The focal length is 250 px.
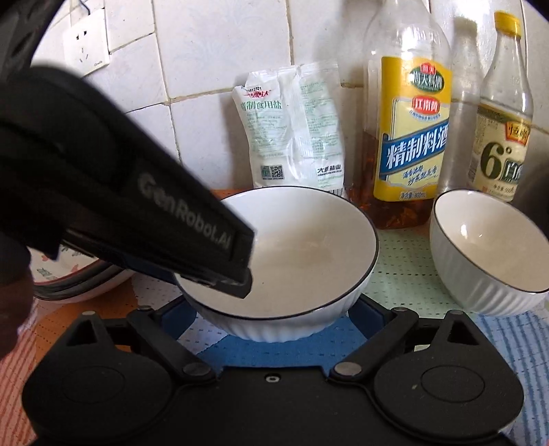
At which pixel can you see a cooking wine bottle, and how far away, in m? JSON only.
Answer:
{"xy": [408, 130], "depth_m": 0.173}

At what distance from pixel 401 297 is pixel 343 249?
3.07 inches

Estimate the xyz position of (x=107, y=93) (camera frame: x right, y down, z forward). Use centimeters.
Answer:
(-22.2, -19.4, 25.1)

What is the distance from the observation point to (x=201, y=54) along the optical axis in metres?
0.220

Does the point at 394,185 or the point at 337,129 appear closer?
the point at 394,185

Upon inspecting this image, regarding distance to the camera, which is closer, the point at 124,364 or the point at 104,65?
the point at 124,364

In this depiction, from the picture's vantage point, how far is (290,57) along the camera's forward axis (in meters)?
0.214

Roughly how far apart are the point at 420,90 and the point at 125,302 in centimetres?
29.5

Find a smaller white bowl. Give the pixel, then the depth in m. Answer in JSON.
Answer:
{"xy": [487, 253], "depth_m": 0.157}

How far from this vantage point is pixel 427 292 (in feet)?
0.549

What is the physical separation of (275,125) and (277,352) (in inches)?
7.34

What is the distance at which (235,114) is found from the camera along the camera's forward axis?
262 millimetres

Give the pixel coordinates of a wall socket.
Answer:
(85,40)

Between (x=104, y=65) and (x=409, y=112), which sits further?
(x=104, y=65)

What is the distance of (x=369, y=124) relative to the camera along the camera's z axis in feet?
0.687

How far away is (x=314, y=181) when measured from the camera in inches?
9.23

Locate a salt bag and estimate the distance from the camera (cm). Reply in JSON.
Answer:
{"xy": [291, 127], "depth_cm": 21.8}

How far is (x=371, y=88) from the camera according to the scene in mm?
198

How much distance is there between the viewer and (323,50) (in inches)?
8.02

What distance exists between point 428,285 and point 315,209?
0.114 m

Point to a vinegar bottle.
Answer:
(500, 119)

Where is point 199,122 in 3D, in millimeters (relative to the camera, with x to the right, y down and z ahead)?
(-85, -136, 272)
